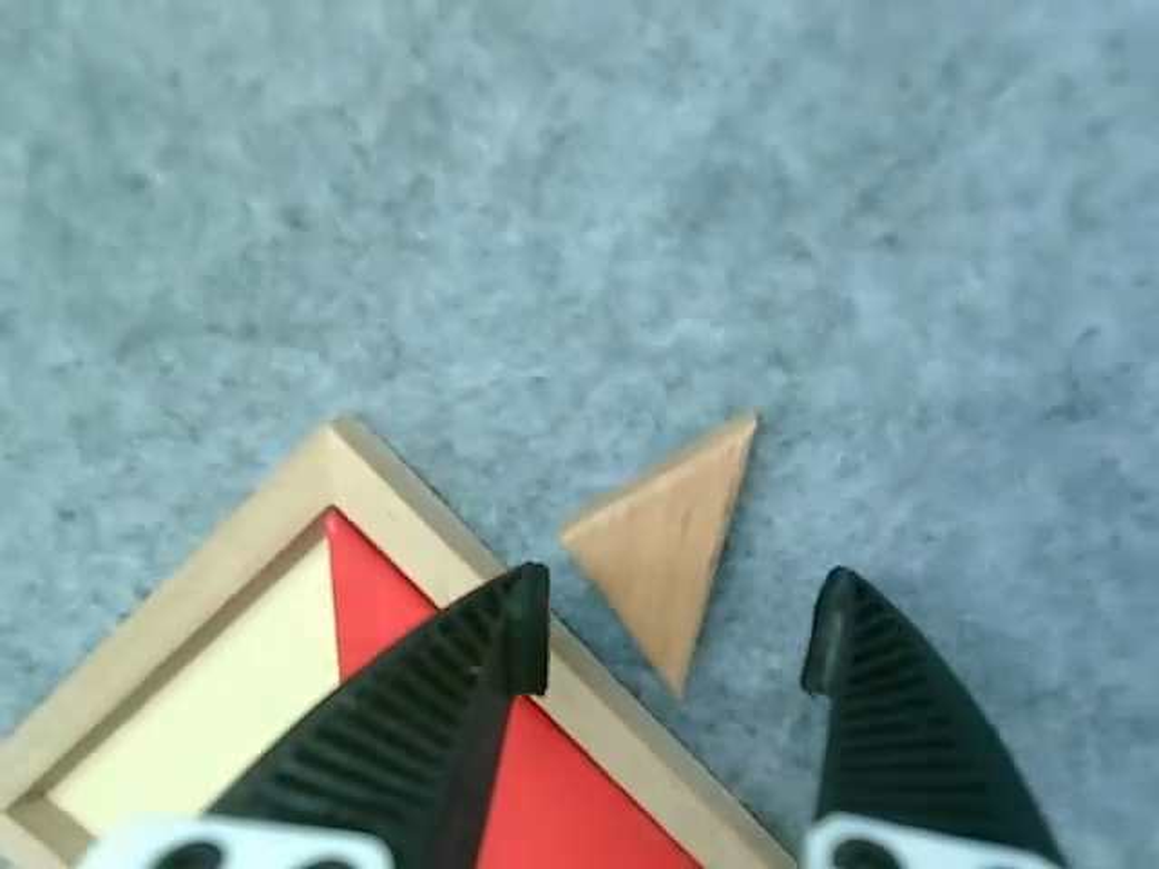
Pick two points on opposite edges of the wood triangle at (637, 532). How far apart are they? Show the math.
Real size ≈ 2.2 cm
Endpoints: (579, 516), (720, 556)
Apparent size = √((720 − 579)² + (556 − 516)²) = 147 px
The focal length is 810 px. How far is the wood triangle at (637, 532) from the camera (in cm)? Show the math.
Depth = focal length × real size / apparent size = 810 × 2.2 / 147 = 12.1 cm
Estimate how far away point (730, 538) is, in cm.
13.1
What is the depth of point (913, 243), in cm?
11.4
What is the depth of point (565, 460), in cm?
13.1
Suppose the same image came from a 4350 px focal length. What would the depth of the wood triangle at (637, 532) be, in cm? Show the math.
Depth = focal length × real size / apparent size = 4350 × 2.2 / 147 = 65.1 cm
